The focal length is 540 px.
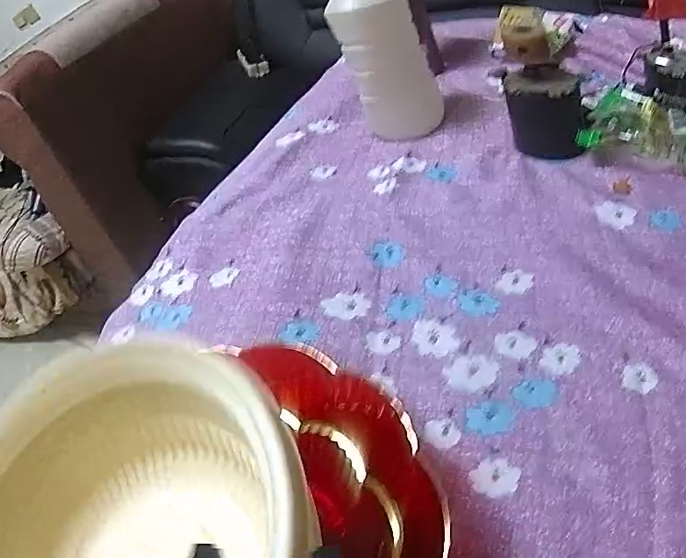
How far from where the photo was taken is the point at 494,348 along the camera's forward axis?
267 millimetres

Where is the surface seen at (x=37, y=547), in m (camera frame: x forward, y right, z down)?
(0.162, -0.116, 0.098)

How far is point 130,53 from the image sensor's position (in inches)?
52.81

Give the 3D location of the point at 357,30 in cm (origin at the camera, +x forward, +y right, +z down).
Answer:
(39.5, 1.8, -19.8)

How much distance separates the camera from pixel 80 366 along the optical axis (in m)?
0.173

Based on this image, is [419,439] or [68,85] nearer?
[419,439]

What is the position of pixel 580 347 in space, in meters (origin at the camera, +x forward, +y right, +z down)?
(0.252, 0.119, 0.028)

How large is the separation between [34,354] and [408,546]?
2087 mm

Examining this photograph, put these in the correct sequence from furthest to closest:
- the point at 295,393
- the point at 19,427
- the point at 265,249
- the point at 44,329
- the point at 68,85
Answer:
the point at 44,329 → the point at 68,85 → the point at 265,249 → the point at 295,393 → the point at 19,427

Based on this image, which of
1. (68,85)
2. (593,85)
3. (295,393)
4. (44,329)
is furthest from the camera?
(44,329)

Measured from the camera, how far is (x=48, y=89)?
1.123 metres

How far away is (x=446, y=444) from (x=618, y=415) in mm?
83

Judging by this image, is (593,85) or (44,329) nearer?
(593,85)

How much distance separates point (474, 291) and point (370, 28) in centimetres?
22.9

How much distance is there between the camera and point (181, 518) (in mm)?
168

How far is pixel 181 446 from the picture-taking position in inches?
6.84

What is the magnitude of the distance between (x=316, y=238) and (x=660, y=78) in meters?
0.304

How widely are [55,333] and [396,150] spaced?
1871mm

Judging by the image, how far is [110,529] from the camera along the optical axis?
17.1 cm

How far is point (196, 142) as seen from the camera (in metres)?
1.318

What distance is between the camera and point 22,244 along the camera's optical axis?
4.477 ft

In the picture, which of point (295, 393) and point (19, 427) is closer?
point (19, 427)

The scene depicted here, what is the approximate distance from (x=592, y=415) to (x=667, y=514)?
0.058 m
